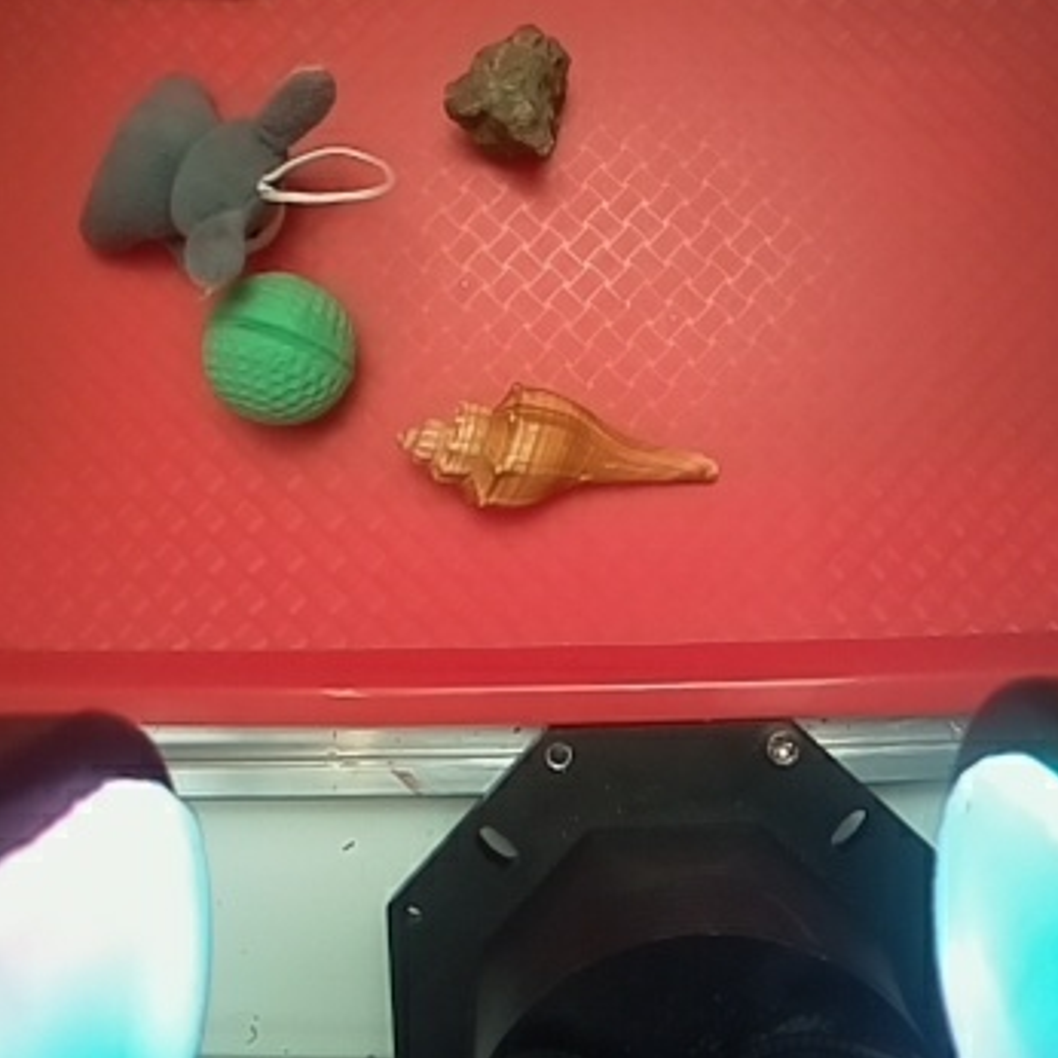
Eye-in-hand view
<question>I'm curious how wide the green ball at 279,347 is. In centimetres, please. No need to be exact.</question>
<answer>4</answer>
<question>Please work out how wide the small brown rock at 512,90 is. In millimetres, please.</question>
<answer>35</answer>
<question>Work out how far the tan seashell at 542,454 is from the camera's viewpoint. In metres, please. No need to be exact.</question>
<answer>0.26</answer>
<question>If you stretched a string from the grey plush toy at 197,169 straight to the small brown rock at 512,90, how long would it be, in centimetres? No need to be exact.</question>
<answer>8</answer>
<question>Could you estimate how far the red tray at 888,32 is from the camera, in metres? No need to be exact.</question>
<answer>0.30</answer>
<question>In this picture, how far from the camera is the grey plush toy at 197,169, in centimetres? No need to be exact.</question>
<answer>26</answer>
